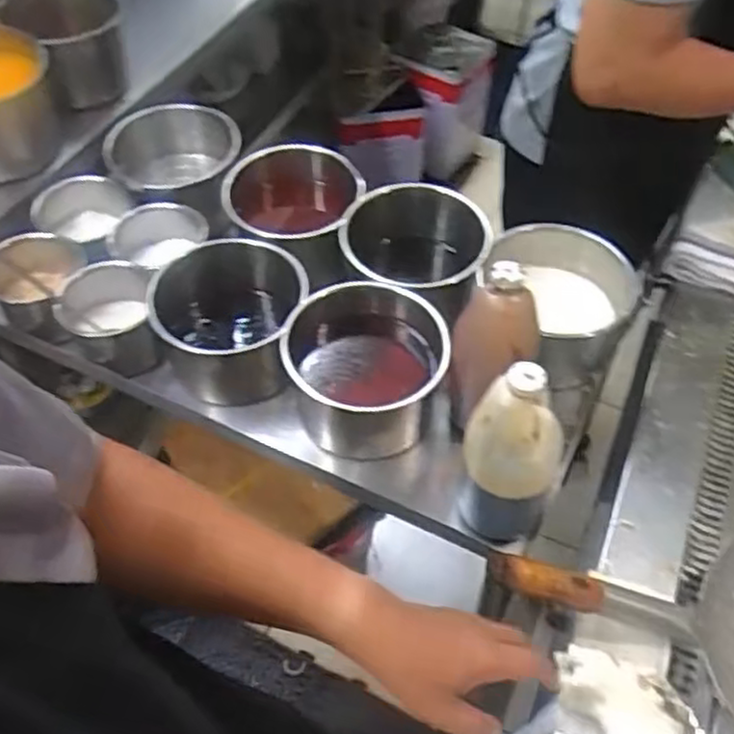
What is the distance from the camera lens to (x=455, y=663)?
0.505 meters

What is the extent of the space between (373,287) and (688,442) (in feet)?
1.304

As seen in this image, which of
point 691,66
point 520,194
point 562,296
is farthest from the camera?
point 520,194

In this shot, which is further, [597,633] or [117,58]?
[117,58]

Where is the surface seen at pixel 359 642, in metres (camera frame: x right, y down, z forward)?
(-0.005, 0.188, 0.497)

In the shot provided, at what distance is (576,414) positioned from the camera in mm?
872

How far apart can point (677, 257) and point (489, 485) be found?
0.484m

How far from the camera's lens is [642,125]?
3.605 feet

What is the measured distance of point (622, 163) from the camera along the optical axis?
1181 millimetres

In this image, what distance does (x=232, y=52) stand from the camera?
1655 millimetres

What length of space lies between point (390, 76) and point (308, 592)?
5.647ft

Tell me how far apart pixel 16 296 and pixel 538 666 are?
2.217ft

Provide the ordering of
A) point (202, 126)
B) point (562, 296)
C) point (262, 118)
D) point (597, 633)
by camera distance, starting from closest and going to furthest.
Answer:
point (597, 633)
point (562, 296)
point (202, 126)
point (262, 118)

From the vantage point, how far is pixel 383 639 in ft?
1.631

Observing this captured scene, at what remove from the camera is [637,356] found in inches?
69.13

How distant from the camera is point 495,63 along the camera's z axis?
78.52 inches

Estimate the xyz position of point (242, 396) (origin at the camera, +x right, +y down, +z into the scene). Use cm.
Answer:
(-14.9, 3.5, 86.6)

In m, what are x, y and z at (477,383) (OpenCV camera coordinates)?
(0.114, 0.017, 0.754)

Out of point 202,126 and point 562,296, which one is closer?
point 562,296

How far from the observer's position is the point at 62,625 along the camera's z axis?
0.300m

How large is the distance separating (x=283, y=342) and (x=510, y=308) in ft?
0.800

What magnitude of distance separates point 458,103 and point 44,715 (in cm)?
218.1

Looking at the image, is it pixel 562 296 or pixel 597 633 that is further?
pixel 562 296
